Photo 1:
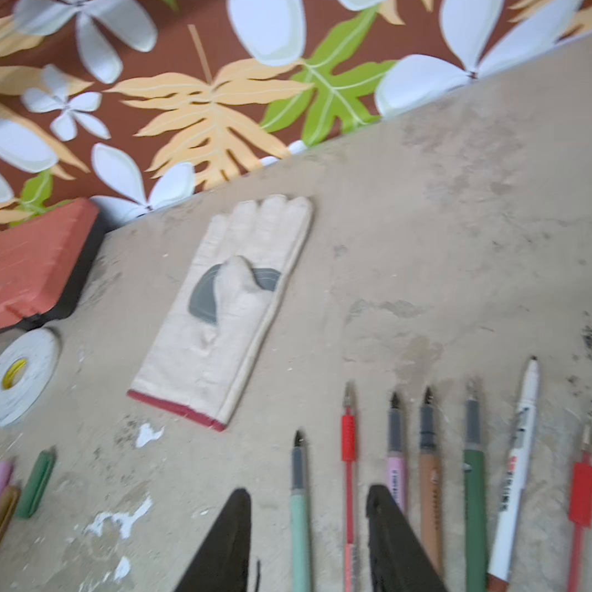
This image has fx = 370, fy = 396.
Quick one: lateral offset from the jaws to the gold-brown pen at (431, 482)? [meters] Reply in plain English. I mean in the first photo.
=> 0.079 meters to the right to line up with the gold-brown pen at (431, 482).
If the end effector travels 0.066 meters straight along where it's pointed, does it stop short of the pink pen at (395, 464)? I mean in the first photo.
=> Yes.
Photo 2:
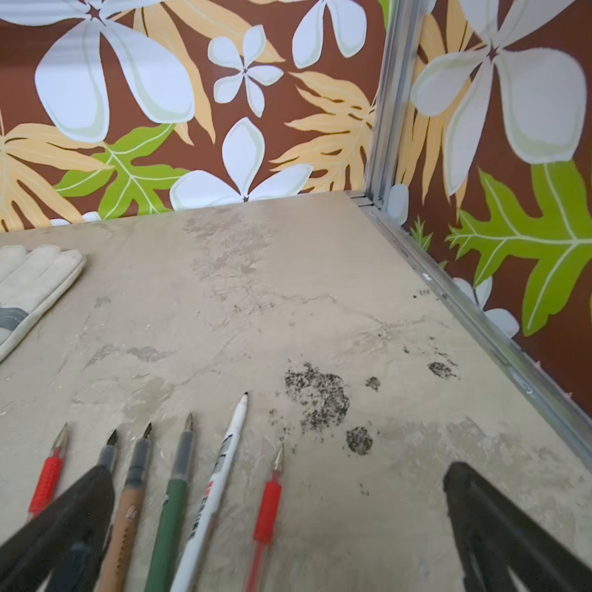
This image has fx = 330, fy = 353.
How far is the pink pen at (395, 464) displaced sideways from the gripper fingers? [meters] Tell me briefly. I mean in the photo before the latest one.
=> Best guess: 0.061 meters to the right.
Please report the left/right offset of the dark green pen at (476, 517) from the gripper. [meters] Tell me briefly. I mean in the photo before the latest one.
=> Should be 0.099 meters to the right.
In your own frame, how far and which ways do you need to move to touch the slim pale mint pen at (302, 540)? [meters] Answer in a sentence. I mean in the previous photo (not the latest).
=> Travel 0.000 meters to the right, 0.156 meters down and 0.089 meters forward.
